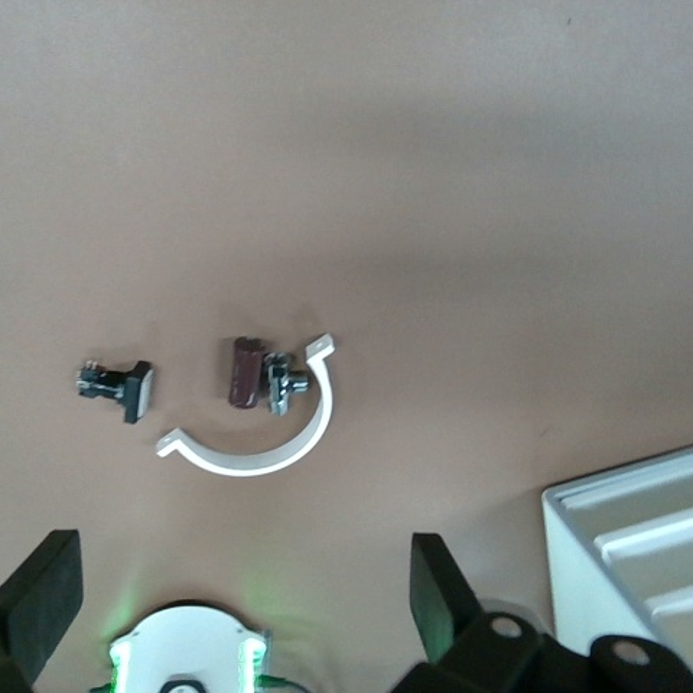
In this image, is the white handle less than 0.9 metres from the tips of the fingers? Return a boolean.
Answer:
True
